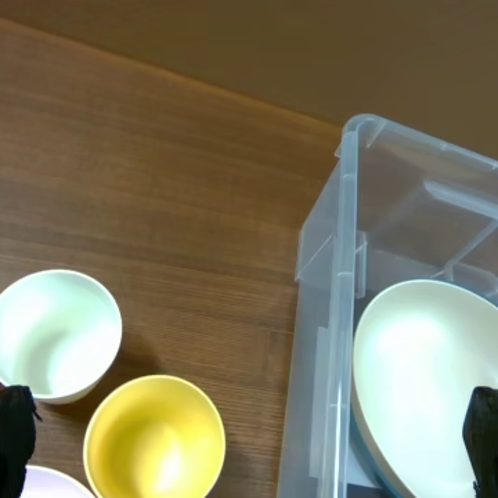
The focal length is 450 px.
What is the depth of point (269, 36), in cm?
46.0
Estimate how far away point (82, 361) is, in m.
0.33
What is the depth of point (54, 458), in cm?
29.8
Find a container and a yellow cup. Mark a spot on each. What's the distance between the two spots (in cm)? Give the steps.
Container: pixel (428, 212), depth ≈ 41.4 cm
Yellow cup: pixel (155, 433), depth ≈ 31.5 cm
Gap across the image ≈ 28.3 cm
Depth gap = 41.4 - 31.5 = 9.9 cm
Total distance = sqrt(gap across the image^2 + depth gap^2) = sqrt(28.3^2 + 9.9^2) = 30.0 cm
